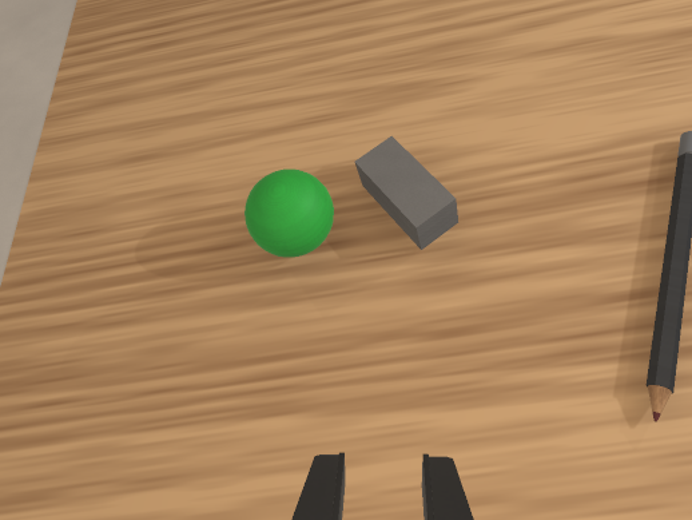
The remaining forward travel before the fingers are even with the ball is 16 cm.
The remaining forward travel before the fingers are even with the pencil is 15 cm.
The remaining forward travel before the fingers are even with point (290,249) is 17 cm.
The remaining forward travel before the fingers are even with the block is 18 cm.
